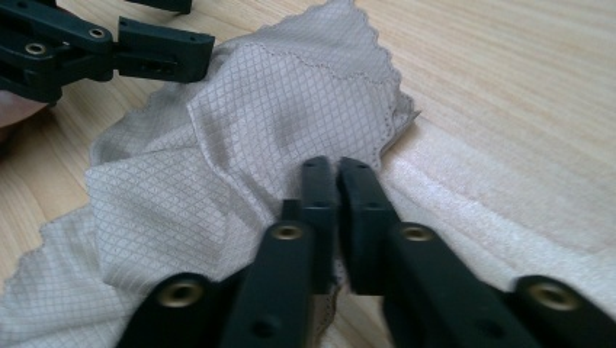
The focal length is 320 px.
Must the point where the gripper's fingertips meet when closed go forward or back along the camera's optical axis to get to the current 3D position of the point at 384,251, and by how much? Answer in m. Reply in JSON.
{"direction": "back", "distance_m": 0.041}

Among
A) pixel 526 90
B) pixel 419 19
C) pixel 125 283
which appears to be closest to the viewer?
pixel 125 283

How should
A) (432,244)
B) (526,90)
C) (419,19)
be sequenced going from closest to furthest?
(432,244) < (526,90) < (419,19)

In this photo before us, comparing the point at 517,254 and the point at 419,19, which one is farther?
the point at 419,19

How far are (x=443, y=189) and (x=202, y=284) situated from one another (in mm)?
88

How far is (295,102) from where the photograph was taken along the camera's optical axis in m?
0.11

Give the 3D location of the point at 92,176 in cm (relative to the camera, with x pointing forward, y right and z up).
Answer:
(9.9, -6.8, -0.1)

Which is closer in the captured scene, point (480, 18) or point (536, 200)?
point (536, 200)

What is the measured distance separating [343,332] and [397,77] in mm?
101

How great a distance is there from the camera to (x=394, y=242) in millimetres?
66

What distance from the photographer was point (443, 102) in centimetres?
12.6

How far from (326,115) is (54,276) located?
0.11 m

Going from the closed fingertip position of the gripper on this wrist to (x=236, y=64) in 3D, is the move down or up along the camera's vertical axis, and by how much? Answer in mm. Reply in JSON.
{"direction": "up", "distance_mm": 45}

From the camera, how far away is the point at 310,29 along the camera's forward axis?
154 millimetres

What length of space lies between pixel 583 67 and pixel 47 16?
0.656 ft

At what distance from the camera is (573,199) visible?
10.2 cm

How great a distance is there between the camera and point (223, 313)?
0.185 feet

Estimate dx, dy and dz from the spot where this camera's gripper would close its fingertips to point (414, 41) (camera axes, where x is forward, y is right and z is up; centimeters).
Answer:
(2.9, 4.0, 6.6)

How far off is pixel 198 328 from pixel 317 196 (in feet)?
0.13

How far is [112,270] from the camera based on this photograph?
0.09m

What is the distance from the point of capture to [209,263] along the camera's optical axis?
96 mm

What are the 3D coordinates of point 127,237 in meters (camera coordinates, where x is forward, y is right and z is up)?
(0.095, -0.054, -0.019)

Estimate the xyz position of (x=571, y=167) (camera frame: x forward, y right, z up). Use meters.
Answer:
(0.106, 0.089, 0.002)

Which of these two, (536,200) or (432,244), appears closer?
(432,244)

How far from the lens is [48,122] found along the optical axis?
0.572 ft

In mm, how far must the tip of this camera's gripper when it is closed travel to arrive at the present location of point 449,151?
47

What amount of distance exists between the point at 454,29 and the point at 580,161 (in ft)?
0.24
